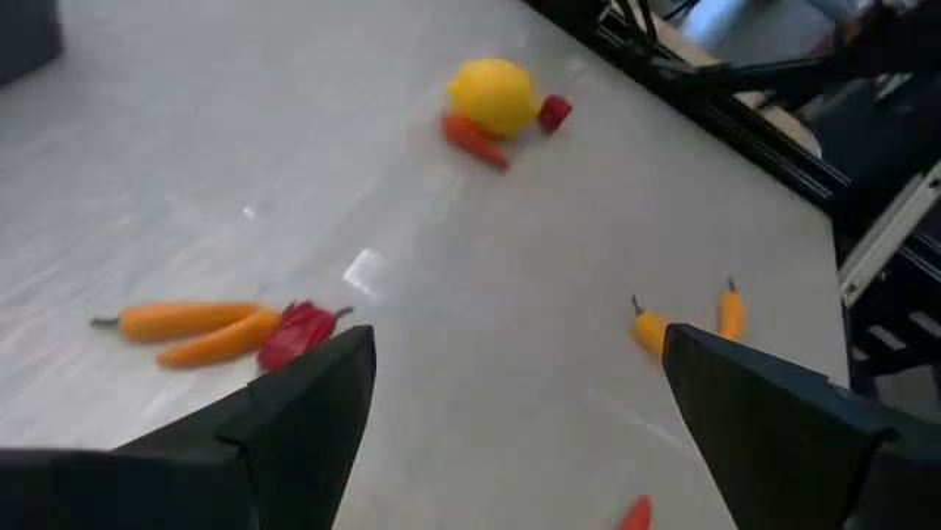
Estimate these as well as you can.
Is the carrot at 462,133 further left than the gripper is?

Yes.

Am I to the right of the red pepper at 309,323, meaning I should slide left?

Yes.

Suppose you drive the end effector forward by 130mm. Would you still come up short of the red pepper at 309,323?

No.

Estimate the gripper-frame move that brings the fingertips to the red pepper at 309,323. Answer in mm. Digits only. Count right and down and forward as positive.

-85, 41, 98

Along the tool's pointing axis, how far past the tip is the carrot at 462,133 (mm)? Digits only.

251

